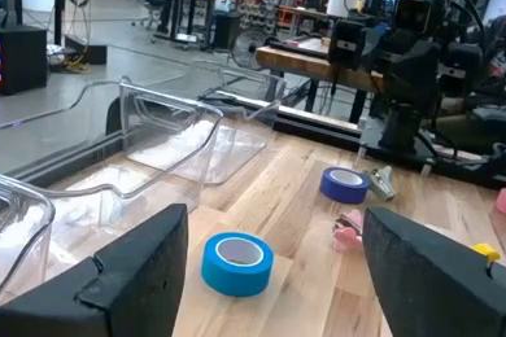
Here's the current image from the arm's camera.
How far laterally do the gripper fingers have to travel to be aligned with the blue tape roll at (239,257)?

Left: 12 mm

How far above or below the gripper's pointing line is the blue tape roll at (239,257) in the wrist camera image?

Down: 152 mm

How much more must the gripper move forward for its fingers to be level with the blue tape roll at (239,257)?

Roughly 222 mm

